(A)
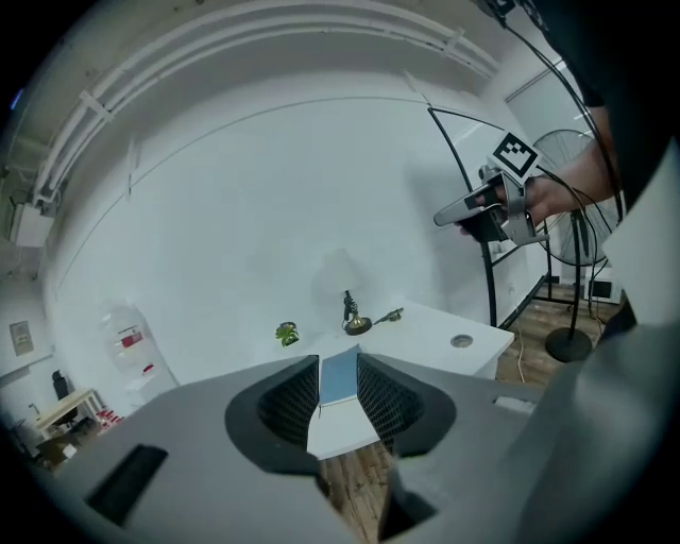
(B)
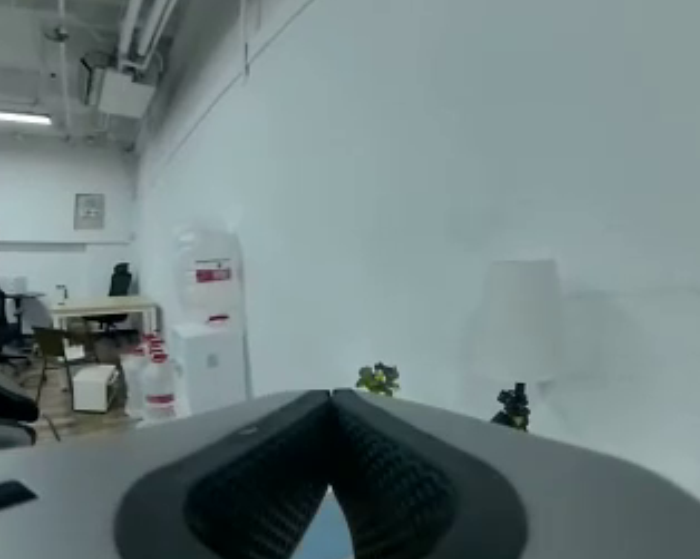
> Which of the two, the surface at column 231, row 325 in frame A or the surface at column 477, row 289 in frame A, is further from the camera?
surface at column 477, row 289 in frame A
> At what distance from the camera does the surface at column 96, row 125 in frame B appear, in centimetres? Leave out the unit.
403.8
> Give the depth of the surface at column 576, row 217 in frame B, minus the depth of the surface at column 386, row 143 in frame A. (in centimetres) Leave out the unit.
-36.0
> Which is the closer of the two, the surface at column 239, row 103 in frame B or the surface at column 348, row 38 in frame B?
surface at column 348, row 38 in frame B
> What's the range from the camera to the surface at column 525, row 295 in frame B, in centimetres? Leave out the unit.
49.5
